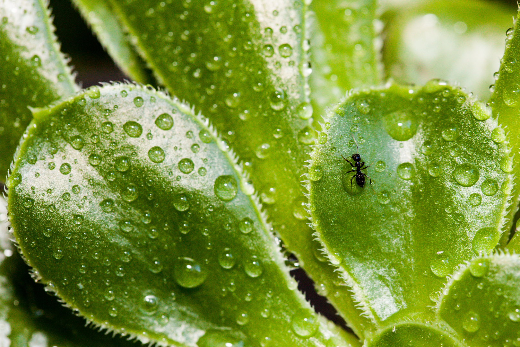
[request] In the real world, how wide is the green leaf located at 407,192?
[reply] 1.5 cm
[request] Distance of the green leaf located at 407,192 relative to the black ant located at 358,168?
[reply] 0.4 cm
